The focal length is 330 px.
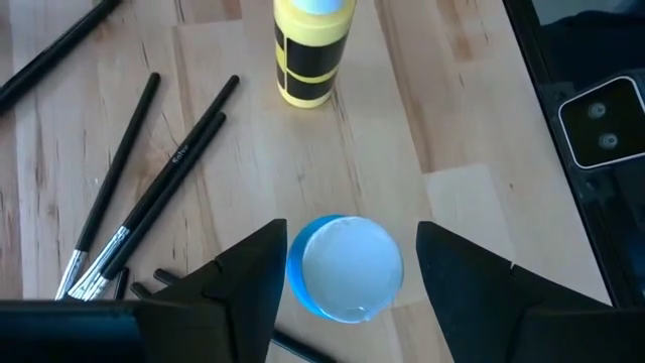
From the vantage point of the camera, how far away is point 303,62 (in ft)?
0.486

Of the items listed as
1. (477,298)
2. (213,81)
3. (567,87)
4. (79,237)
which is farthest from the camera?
(567,87)

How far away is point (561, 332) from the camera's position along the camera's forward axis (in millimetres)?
50

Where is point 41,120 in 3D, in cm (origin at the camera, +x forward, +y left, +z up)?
(17.9, 15.6, 3.5)

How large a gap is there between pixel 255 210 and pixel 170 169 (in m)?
0.051

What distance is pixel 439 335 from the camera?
178 millimetres

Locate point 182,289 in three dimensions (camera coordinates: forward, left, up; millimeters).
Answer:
(62, 27, -20)

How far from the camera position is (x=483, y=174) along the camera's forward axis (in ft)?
0.659

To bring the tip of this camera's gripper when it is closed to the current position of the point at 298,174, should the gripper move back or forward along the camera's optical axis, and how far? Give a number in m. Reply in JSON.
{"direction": "forward", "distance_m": 0.078}

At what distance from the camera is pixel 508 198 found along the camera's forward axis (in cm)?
20.0

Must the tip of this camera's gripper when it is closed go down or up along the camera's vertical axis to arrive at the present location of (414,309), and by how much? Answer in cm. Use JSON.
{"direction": "down", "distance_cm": 5.0}

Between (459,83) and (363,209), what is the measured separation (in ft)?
0.350

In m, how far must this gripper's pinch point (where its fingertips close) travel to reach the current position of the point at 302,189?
0.082

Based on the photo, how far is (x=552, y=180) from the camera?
0.205 meters

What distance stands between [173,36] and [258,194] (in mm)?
111

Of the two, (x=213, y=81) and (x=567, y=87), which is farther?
(x=567, y=87)

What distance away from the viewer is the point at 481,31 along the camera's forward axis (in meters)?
0.223

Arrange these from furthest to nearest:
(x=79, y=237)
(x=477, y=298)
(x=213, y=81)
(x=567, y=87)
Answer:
(x=567, y=87) → (x=213, y=81) → (x=79, y=237) → (x=477, y=298)

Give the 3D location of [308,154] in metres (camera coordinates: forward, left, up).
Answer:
(0.191, 0.009, 0.017)

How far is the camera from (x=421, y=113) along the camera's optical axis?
205 mm

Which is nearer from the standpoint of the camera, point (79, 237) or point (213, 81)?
point (79, 237)

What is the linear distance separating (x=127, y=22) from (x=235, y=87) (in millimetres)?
78

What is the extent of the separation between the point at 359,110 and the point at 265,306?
0.477 ft

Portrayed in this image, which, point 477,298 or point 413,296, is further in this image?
point 413,296

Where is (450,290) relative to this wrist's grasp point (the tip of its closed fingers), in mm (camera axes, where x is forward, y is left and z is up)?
(-26, -23, -8)

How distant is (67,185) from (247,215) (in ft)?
0.319

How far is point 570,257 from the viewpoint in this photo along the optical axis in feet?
0.643
